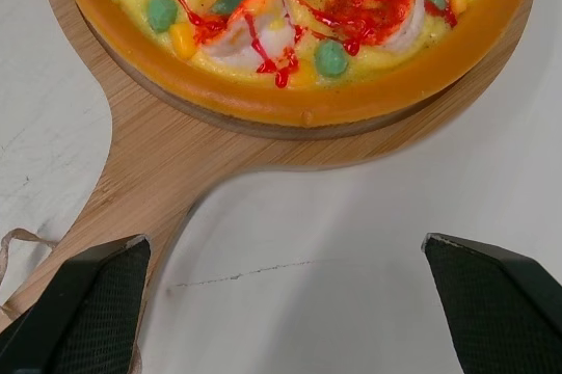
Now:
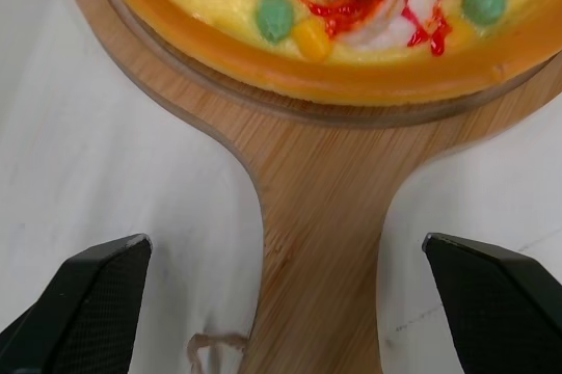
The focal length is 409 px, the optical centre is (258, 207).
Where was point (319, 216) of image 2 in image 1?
[146, 178]
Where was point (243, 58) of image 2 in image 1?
[123, 37]
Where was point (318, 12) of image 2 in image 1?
[191, 20]
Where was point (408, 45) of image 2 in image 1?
[257, 71]
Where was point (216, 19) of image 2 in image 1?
out of view
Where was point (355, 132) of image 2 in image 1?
[203, 125]
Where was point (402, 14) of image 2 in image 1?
[252, 45]
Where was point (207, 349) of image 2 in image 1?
[32, 244]
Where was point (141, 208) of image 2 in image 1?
[29, 124]
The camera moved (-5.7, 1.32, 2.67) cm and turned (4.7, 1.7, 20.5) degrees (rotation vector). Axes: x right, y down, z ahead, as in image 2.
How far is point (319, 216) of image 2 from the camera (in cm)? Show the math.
In image 1: (146, 178)
Lens distortion: small
Without the rotation = (146, 178) rotated by (-4.7, -1.7, -20.5) degrees = (136, 254)
Parallax in x = 136 − 319 = -183 px
Pixels from centre = 136 − 258 = -122 px
Depth = (focal length × move right − pixels from centre × move ahead) ÷ parallax = (409 × (-5.7) − (-122) × 2.67) ÷ (-183) = (-2331.3 − (-325.74)) ÷ (-183) = -2005.56 ÷ (-183) = 11.0 cm
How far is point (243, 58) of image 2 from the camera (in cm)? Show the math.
In image 1: (123, 37)
Lens distortion: small
Without the rotation = (123, 37) rotated by (-4.7, -1.7, -20.5) degrees = (68, 131)
Parallax in x = 68 − 243 = -175 px
Pixels from centre = 68 − 258 = -190 px
Depth = (focal length × move right − pixels from centre × move ahead) ÷ parallax = (409 × (-5.7) − (-190) × 2.67) ÷ (-175) = (-2331.3 − (-507.3)) ÷ (-175) = -1824 ÷ (-175) = 10.4 cm
